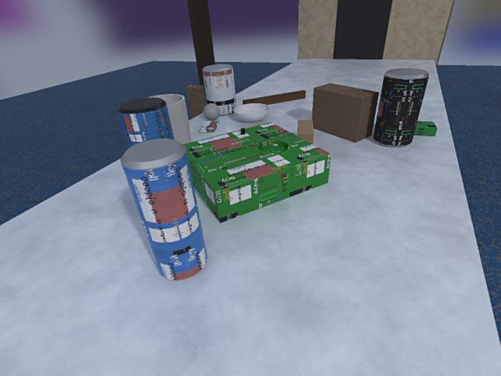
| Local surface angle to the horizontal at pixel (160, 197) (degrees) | 90 |
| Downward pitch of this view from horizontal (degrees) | 33 |
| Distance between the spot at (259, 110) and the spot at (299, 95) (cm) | 16 |
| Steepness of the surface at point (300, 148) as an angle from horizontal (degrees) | 0 |
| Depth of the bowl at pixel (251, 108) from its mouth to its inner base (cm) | 2 |
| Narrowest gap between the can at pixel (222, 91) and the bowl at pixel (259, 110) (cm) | 3 |
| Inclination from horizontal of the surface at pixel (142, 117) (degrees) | 90 |
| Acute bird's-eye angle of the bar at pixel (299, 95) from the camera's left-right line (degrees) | 20 |
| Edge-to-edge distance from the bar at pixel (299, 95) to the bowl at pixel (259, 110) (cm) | 5 |
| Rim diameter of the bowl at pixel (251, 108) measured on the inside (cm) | 8 |
